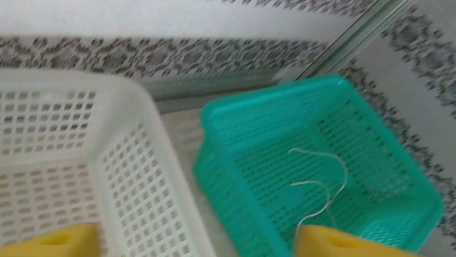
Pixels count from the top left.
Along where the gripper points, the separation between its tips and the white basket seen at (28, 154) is 231 millimeters.
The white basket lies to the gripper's left.
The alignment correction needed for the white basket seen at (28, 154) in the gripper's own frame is 173 millimeters left and 122 millimeters down.
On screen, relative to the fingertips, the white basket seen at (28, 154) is higher.
